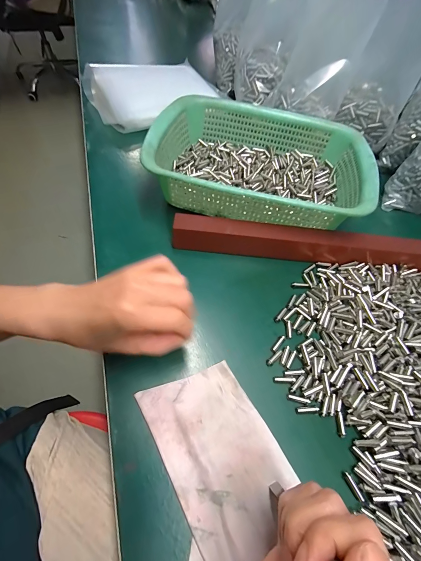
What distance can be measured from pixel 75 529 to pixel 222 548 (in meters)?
0.184

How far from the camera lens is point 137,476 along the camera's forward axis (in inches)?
8.26

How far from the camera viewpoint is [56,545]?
0.891 ft

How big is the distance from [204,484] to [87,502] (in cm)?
16.8

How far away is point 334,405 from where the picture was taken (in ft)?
0.827

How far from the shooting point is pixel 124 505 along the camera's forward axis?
202 millimetres

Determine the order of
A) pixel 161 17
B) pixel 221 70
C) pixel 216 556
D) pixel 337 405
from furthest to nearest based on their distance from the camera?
pixel 161 17 → pixel 221 70 → pixel 337 405 → pixel 216 556

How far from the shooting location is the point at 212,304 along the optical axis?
1.036ft

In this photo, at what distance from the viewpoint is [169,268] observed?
223 millimetres

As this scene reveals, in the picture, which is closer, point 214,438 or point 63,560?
point 214,438

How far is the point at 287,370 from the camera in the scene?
268 mm

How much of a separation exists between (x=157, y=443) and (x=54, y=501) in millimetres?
172

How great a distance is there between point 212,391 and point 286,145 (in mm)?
407

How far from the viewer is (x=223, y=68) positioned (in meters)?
0.582

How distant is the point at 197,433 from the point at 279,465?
0.074 metres

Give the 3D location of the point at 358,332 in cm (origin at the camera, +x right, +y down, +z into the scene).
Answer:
(16.0, 5.6, 28.3)

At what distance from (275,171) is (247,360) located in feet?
0.975

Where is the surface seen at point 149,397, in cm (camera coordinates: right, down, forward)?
(-5.5, 10.7, 24.0)

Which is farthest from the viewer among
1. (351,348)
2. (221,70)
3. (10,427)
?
(221,70)

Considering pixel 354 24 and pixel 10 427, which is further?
pixel 354 24

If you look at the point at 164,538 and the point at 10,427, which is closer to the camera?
the point at 164,538

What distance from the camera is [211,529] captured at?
196mm

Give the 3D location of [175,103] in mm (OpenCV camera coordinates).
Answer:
(-53, -271, 403)
